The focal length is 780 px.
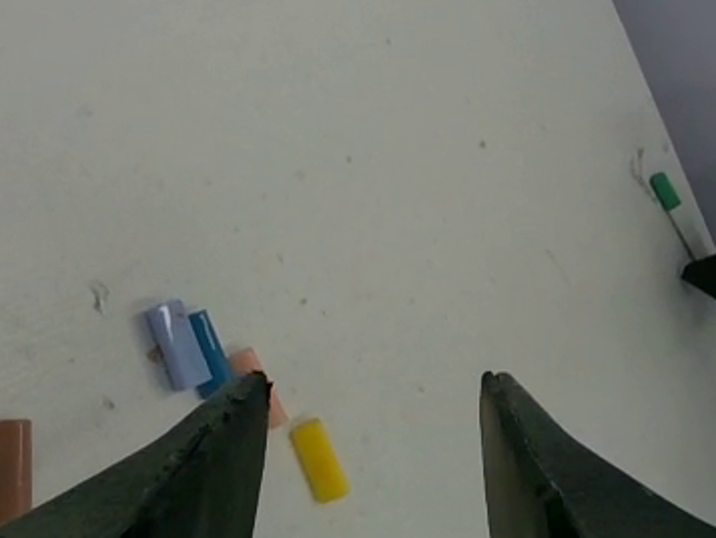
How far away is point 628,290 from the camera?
52.7 cm

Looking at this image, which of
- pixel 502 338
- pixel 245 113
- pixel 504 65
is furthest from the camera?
pixel 504 65

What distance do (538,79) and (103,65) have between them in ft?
1.04

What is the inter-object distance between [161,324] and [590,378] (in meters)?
0.29

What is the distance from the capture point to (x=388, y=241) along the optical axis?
0.37 metres

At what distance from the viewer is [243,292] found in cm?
30.8

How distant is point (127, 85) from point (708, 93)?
1.808ft

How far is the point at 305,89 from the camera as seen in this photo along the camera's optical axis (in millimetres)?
362

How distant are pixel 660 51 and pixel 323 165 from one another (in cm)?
46.0

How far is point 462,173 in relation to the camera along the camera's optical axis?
0.43m

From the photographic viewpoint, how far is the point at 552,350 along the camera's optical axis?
0.44 m

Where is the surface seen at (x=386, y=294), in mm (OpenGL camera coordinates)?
(13, -11, -362)

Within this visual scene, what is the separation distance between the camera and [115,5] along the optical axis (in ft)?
0.99

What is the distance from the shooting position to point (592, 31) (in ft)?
1.98

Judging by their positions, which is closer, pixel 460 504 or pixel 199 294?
pixel 199 294

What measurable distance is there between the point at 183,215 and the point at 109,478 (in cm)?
21.0

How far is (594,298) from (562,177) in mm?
82

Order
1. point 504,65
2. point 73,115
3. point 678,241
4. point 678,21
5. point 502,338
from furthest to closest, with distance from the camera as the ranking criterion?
point 678,21, point 678,241, point 504,65, point 502,338, point 73,115

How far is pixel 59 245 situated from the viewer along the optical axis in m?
0.26

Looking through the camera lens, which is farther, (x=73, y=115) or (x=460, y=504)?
(x=460, y=504)

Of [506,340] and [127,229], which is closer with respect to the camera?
[127,229]

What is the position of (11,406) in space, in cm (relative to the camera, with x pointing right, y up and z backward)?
(-10.2, -4.0, -24.0)

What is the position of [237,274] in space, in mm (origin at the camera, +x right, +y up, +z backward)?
(-46, -2, -308)
